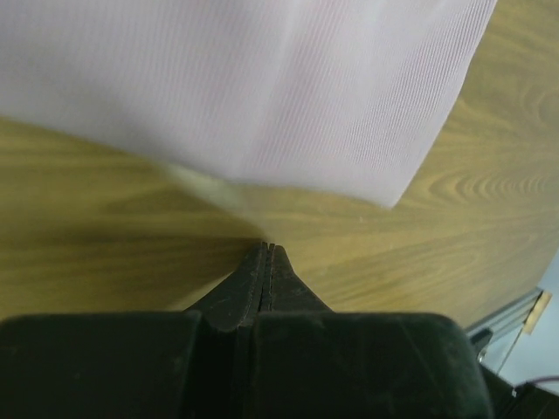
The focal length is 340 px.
Question: Figure out whether the point at column 540, row 322 or the point at column 62, row 125 is nearer the camera.
Answer: the point at column 62, row 125

Question: From the camera, how far is the point at column 23, row 137 in cm?
Answer: ~8.6 centimeters

Question: How far away does the point at column 320, row 126 sit from the point where this was shot in cm?
Answer: ~12.1 centimeters

Question: Determine whether the point at column 191, row 65 or the point at column 374, row 264 is closer to the camera.
Answer: the point at column 191, row 65

Question: From where this photo was taken, how far away is the point at column 340, row 143 in cm?
Answer: ~13.0 centimeters

Question: what's the real distance the point at column 191, row 65 to the point at column 374, row 264
Answer in cm.
Answer: ~16.7 centimeters

